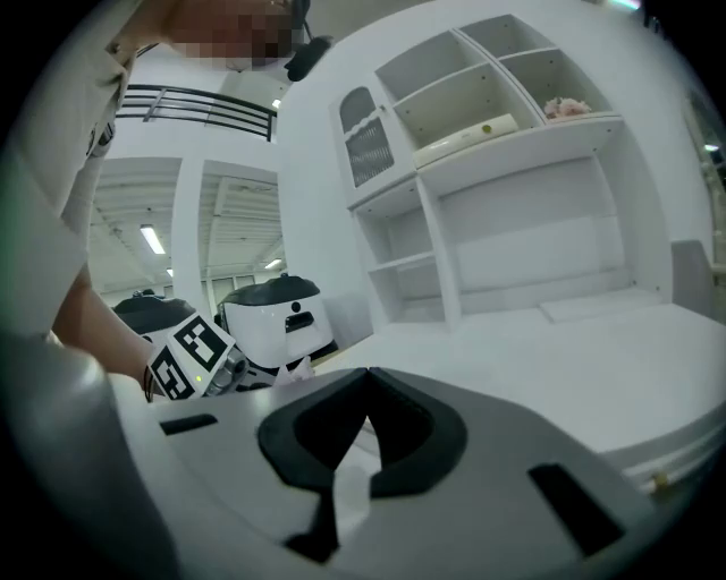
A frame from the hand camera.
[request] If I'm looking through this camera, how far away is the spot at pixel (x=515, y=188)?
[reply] Around 0.5 m.
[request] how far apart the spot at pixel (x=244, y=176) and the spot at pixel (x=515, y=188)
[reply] Around 2.2 m.
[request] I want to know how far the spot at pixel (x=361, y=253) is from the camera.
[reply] Around 0.6 m.
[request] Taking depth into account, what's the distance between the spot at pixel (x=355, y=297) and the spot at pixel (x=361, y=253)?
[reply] Around 0.4 m.
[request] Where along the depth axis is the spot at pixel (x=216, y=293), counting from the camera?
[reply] Around 4.4 m.
